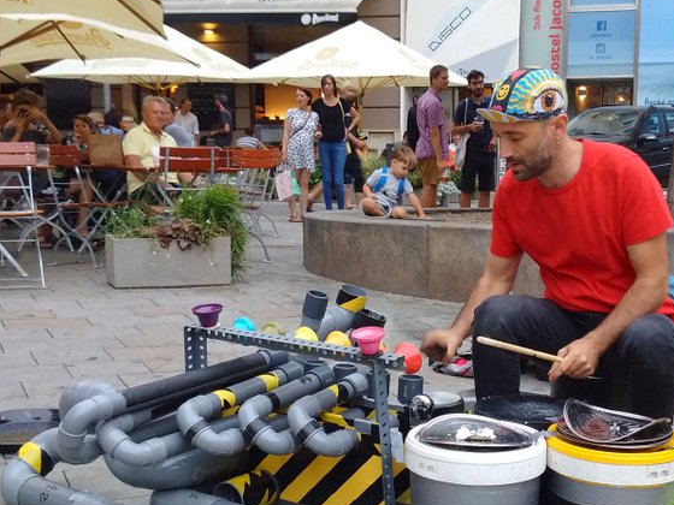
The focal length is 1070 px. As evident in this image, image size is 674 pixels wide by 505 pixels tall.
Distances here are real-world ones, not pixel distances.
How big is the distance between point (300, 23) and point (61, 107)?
22.1ft

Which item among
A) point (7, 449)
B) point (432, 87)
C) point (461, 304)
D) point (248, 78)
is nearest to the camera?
point (7, 449)

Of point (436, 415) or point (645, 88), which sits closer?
point (436, 415)

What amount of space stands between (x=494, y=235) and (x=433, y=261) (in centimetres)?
397

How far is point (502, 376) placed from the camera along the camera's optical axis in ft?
11.6

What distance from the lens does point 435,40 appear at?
22076 mm

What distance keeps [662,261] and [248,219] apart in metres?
8.40

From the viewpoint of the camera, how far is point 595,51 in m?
22.1

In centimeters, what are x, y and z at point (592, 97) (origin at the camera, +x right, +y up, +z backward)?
(539, 326, -2243)

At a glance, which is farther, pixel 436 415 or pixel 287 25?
pixel 287 25

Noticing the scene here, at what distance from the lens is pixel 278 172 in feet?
53.1

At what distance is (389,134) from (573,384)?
19156 millimetres

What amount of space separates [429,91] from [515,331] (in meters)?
8.50

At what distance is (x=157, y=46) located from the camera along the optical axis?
10.5 meters

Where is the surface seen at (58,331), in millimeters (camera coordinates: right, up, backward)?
(-1746, -500, -6845)

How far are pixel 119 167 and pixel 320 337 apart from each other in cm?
650

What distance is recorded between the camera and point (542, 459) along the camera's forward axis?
9.47ft

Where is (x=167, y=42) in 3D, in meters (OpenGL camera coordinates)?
(-1.65, 2.05, -10.80)

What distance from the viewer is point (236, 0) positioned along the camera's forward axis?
22.5 m

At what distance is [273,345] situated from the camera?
3.41 metres

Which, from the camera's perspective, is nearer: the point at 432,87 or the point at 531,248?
the point at 531,248

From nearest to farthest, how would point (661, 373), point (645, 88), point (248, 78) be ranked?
point (661, 373) < point (248, 78) < point (645, 88)

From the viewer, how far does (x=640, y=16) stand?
2169 cm
